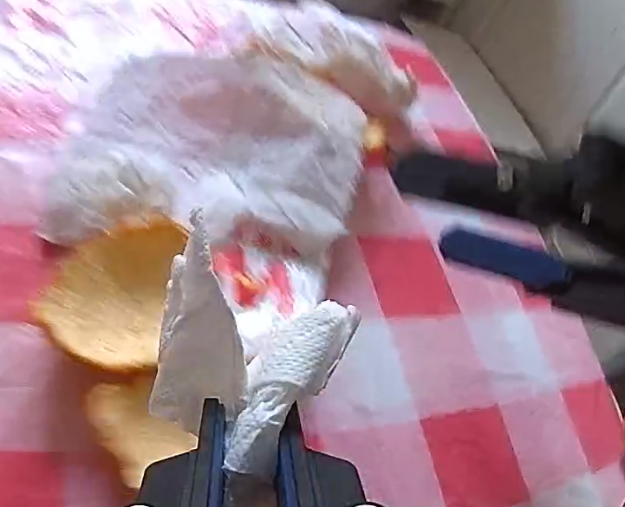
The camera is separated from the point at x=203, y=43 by 368 mm.
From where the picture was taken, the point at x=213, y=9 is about 403 mm away.
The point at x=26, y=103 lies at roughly 271 mm from the camera.
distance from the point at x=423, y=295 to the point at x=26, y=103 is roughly 256 mm
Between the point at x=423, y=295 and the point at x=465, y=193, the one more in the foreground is the point at x=465, y=193.
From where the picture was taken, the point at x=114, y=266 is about 211 mm away.
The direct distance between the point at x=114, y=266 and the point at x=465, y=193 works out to 141 mm.
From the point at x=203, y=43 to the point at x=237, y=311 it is 229 mm.
